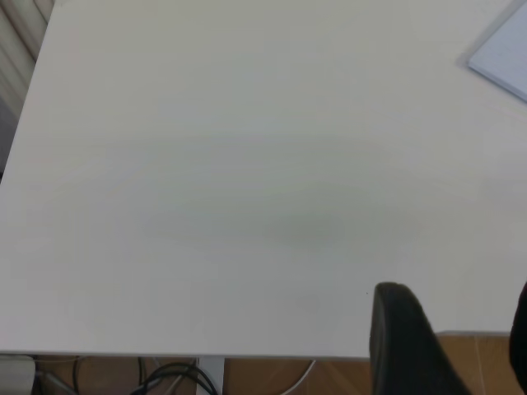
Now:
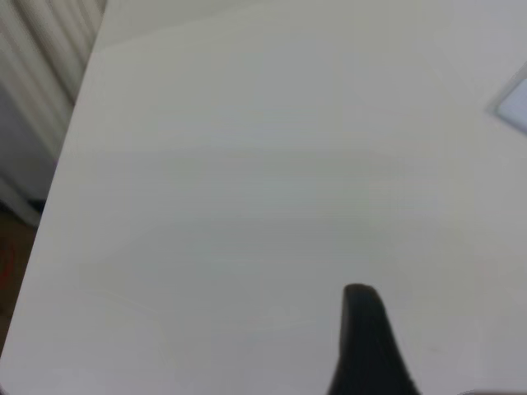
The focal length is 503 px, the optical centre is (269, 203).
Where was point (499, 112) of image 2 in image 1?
[470, 65]
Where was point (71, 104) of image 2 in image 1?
[32, 61]
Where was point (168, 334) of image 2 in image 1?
[136, 285]
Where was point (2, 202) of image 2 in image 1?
out of view
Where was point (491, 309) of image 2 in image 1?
[458, 253]
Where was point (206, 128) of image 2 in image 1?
[173, 81]
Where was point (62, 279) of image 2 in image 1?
[24, 233]
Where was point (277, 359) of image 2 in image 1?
[247, 306]
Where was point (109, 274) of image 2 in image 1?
[73, 227]
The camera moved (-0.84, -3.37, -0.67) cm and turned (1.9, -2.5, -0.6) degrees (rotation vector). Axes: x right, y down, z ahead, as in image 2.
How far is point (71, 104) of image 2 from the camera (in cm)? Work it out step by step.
In image 1: (32, 61)
Lens distortion: small
With the camera's turn undone = (32, 61) rotated by (-1.9, 2.5, 0.6) degrees = (62, 79)
Shift in y = 79 - 104 = -25 px
Pixels from centre = 79 - 203 = -124 px
Depth = (focal length * move down - pixels from centre * move ahead) / shift = (503 * (-3.37) - (-124) * (-0.67)) / (-25) = (-1695.11 - 83.08) / (-25) = -1778.19 / (-25) = 71.1 cm
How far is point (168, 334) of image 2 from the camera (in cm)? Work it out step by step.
In image 1: (136, 285)
Lens distortion: small
With the camera's turn undone = (136, 285) rotated by (-1.9, 2.5, 0.6) degrees = (158, 300)
Shift in y = 300 - 334 = -34 px
Pixels from centre = 300 - 203 = 97 px
Depth = (focal length * move down - pixels from centre * move ahead) / shift = (503 * (-3.37) - 97 * (-0.67)) / (-34) = (-1695.11 - (-64.99)) / (-34) = -1630.12 / (-34) = 47.9 cm
